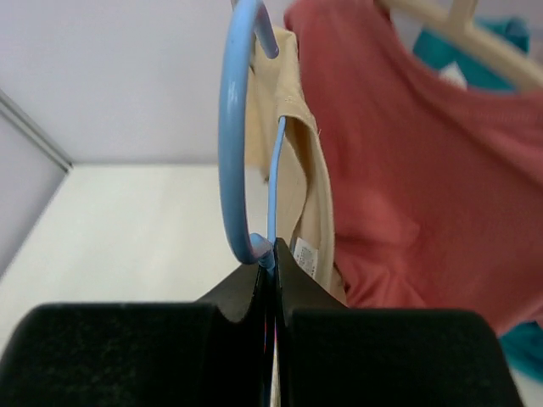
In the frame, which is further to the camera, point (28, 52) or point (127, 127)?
point (127, 127)

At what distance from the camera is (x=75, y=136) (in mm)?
800

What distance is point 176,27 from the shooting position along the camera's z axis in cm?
52.6

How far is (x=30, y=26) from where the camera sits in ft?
1.860

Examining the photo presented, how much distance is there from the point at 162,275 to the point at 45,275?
281 millimetres

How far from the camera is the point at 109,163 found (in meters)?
0.869

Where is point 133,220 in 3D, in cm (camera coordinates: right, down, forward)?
(-31.9, 3.2, 74.5)

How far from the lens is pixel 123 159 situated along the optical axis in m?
0.847

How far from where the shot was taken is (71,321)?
0.034 metres

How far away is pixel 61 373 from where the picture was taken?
0.100 feet

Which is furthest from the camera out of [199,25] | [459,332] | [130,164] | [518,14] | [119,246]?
[130,164]

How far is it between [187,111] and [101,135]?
0.260m

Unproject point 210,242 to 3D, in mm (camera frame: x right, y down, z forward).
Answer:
(-130, 73, 669)

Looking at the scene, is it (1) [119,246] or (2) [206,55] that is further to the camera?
(1) [119,246]

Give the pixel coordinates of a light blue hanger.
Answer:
[227,127]

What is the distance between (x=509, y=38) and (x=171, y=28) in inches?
18.22

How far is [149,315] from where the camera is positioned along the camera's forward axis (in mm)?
34

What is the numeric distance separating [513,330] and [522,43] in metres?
0.367
